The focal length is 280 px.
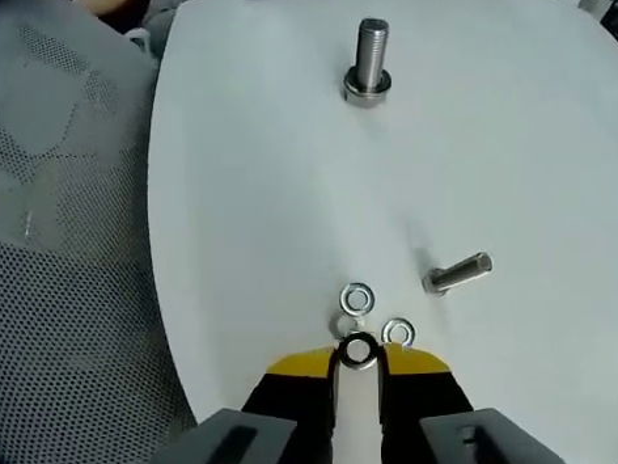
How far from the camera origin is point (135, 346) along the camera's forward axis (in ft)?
0.53

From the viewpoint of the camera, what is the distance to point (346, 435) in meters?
0.13

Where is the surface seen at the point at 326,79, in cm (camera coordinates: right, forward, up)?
(1.2, 20.7, 12.9)

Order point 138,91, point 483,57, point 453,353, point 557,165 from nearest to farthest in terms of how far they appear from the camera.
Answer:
point 453,353 < point 557,165 < point 483,57 < point 138,91

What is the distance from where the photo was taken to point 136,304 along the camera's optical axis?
7.09 inches

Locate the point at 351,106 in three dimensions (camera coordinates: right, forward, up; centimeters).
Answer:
(3.1, 19.5, 9.7)

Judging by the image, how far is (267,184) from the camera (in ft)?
0.60

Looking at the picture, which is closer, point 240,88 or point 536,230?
point 536,230

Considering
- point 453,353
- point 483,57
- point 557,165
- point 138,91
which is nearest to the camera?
point 453,353

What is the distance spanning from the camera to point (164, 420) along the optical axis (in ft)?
0.47

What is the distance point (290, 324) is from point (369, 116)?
15.7cm

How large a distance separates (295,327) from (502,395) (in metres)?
0.14

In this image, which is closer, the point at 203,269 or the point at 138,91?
the point at 203,269

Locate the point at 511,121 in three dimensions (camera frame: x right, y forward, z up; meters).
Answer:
(0.176, 0.180, 0.098)

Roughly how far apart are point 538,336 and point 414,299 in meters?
0.10

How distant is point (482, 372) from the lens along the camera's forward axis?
0.430ft

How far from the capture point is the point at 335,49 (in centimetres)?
21.9

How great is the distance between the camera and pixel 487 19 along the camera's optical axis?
23.4 cm

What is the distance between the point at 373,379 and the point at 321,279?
0.221 ft

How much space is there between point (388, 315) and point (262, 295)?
2.96 inches

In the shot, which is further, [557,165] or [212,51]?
[212,51]

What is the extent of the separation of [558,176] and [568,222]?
0.04 meters

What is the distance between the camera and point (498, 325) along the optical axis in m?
0.14
